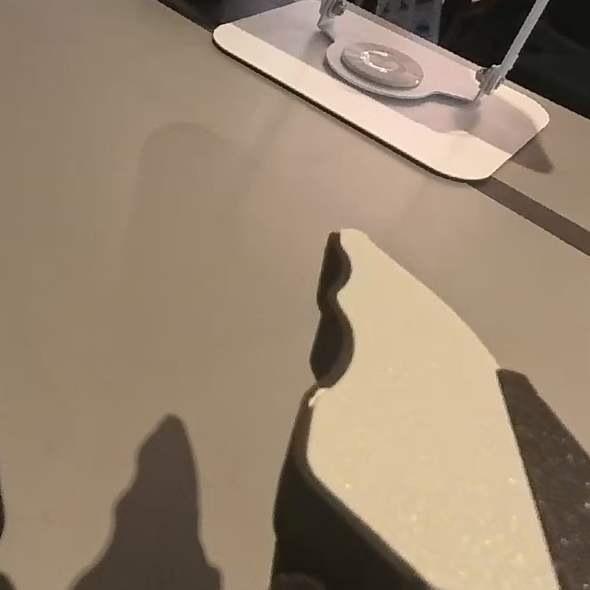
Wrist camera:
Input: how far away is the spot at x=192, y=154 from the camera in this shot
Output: roughly 13.5 inches
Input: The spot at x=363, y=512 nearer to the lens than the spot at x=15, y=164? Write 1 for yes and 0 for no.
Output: 1
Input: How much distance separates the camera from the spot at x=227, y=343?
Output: roughly 10.2 inches
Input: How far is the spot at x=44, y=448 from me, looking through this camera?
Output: roughly 7.7 inches
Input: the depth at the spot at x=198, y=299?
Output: roughly 10.6 inches
